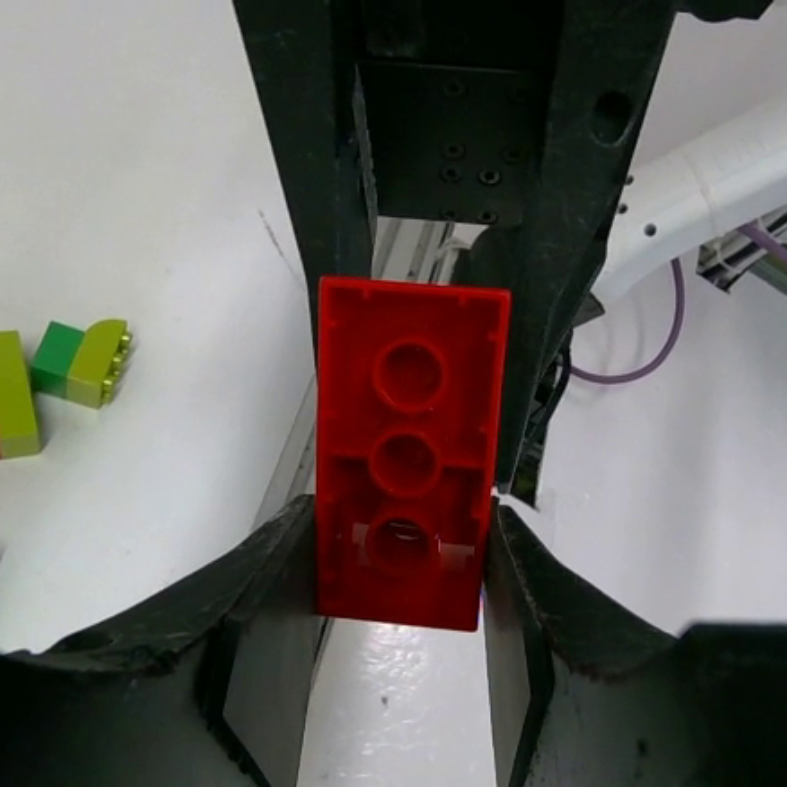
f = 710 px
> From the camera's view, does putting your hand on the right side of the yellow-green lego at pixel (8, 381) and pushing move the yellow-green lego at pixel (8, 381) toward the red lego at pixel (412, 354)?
no
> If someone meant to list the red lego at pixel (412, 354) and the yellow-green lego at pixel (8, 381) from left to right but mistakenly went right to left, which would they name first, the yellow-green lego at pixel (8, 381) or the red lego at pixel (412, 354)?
the red lego
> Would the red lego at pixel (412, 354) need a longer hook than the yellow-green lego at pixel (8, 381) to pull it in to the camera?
no
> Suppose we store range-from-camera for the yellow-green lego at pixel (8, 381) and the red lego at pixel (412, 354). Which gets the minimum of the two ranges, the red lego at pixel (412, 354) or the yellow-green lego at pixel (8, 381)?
the red lego
